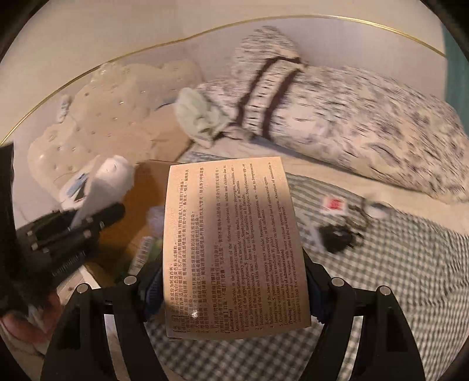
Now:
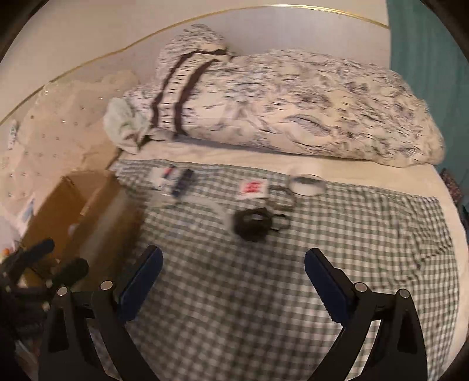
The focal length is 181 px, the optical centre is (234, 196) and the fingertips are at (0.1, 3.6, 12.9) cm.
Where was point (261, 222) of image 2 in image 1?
[342, 237]
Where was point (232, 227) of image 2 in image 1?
[319, 239]
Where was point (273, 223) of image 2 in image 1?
[352, 240]
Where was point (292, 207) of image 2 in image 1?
[365, 227]
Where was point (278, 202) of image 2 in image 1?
[354, 222]
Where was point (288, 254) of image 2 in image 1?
[360, 268]
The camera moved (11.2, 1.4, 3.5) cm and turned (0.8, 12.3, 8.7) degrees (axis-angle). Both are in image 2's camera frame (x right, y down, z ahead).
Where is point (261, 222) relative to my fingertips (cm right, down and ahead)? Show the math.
Same point in image 1: (342, 237)
Lens distortion: too large to triangulate
Depth ≈ 30.1 cm
Right of the camera = (x - centre x) · depth / focal length = (261 - 234) · 30.1 / 181 = 4.5 cm
Down from the camera = (y - centre y) · depth / focal length = (222 - 196) · 30.1 / 181 = 4.3 cm
From the fingertips = (right, down, depth) - fingertips = (4.5, 4.3, 30.1) - (0.1, 3.6, 12.9) = (4.4, 0.7, 17.2) cm
Between the fingers? no
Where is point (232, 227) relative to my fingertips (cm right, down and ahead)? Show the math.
Same point in image 1: (319, 239)
Lens distortion: too large to triangulate
Depth ≈ 33.3 cm
Right of the camera = (x - centre x) · depth / focal length = (232 - 234) · 33.3 / 181 = -0.4 cm
Down from the camera = (y - centre y) · depth / focal length = (227 - 196) · 33.3 / 181 = 5.7 cm
From the fingertips = (right, down, depth) - fingertips = (-0.4, 5.7, 33.3) - (0.1, 3.6, 12.9) = (-0.5, 2.1, 20.4) cm
Between the fingers? no
